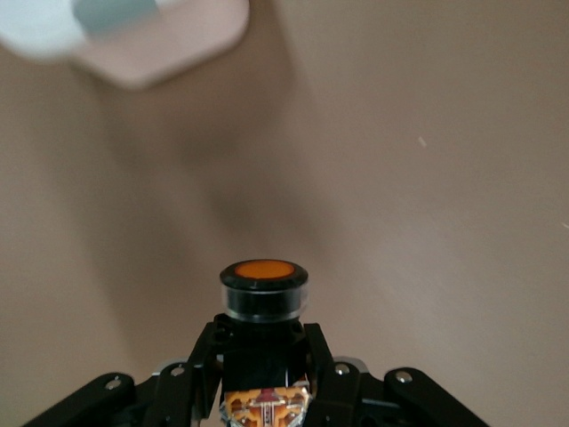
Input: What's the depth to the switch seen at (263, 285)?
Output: about 13.5 centimeters
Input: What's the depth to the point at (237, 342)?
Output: about 13.5 centimeters
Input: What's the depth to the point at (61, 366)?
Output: about 43.2 centimeters
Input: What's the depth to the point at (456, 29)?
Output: about 37.1 centimeters
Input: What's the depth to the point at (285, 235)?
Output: about 39.1 centimeters
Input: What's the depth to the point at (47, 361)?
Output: about 43.6 centimeters
